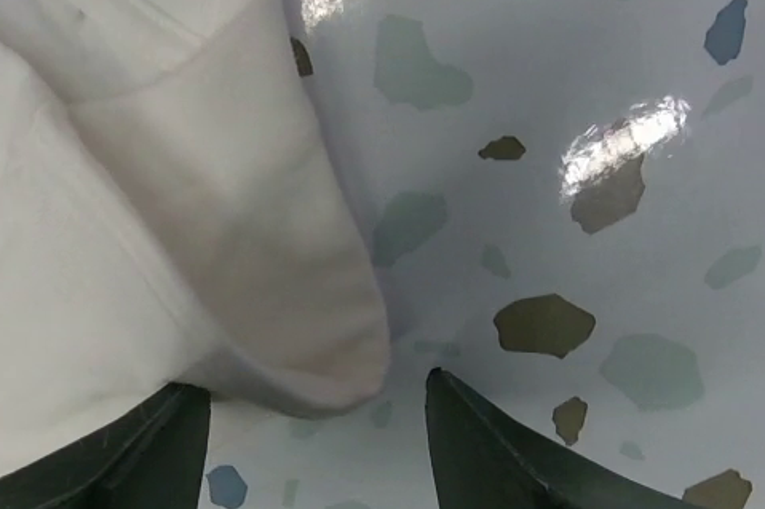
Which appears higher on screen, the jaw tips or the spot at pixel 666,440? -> the jaw tips
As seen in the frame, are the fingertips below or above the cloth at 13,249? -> below
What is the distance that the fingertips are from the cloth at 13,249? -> 7.9 centimeters
